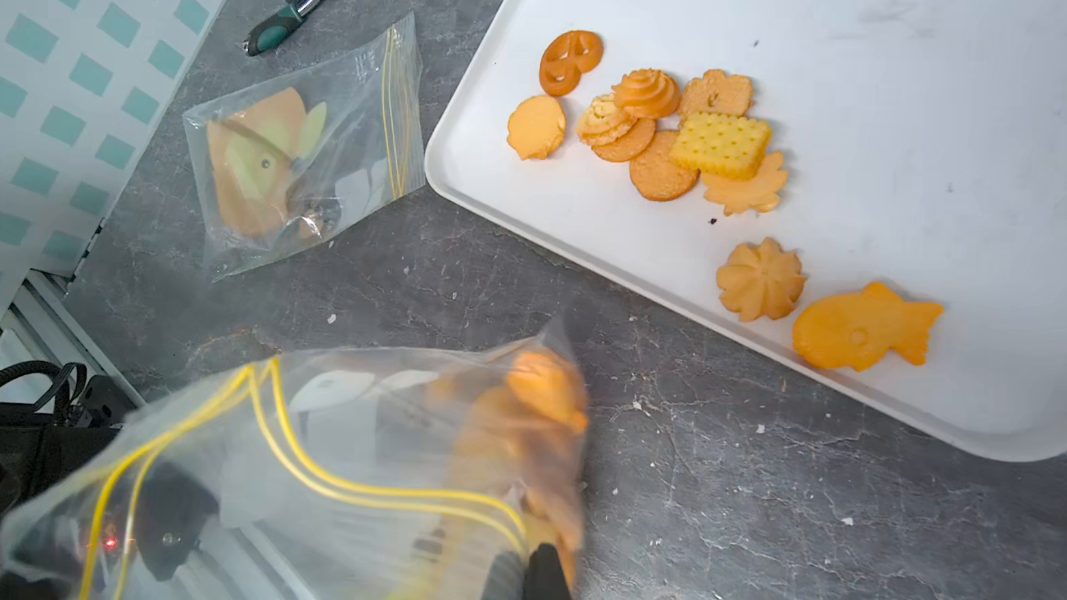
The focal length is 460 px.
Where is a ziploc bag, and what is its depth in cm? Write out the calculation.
Position in the image: (304, 150)
Edge pixels: (200, 200), (418, 105)
Apparent span = √((418 - 200)² + (200 - 105)²) = 238 px
Actual span ≈ 19.9 cm
Depth = focal length · actual span / apparent span = 460 · 19.9 / 238 = 38.5 cm
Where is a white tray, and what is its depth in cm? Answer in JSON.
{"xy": [964, 68], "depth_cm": 24.5}
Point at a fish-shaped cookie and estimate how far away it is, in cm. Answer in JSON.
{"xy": [850, 327], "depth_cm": 22.6}
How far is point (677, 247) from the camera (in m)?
0.279
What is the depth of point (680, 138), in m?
0.273
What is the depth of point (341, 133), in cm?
38.9
